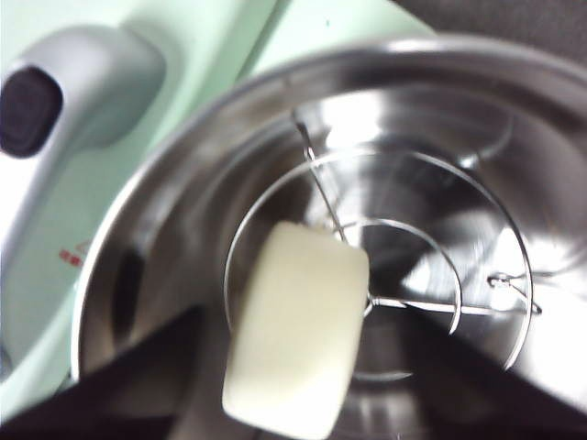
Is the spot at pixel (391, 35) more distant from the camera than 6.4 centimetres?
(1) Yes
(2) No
1
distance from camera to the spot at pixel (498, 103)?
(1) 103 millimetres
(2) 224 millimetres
1
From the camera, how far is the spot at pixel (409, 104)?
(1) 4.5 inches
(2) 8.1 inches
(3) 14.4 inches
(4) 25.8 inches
1
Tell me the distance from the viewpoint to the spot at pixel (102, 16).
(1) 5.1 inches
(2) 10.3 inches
1
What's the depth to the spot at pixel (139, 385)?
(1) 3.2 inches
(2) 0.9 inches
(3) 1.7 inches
1
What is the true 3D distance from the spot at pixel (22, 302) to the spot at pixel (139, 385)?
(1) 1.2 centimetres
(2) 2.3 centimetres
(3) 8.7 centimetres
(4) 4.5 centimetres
3
